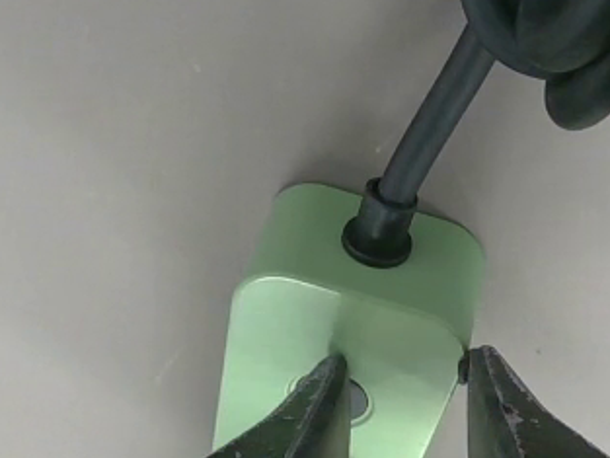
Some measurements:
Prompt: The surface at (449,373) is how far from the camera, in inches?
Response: 5 in

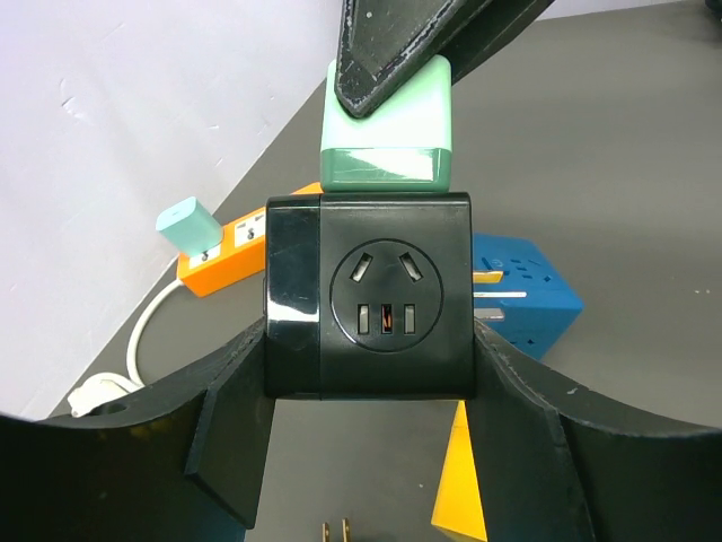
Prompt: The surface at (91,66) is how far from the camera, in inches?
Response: 15 in

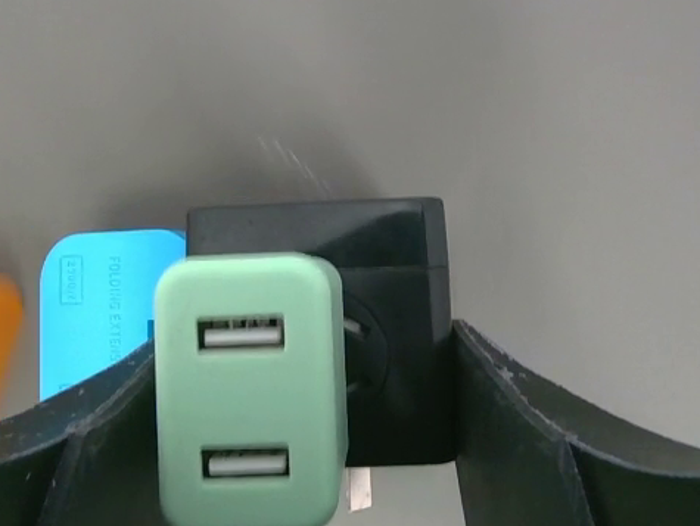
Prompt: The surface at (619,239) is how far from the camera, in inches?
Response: 8 in

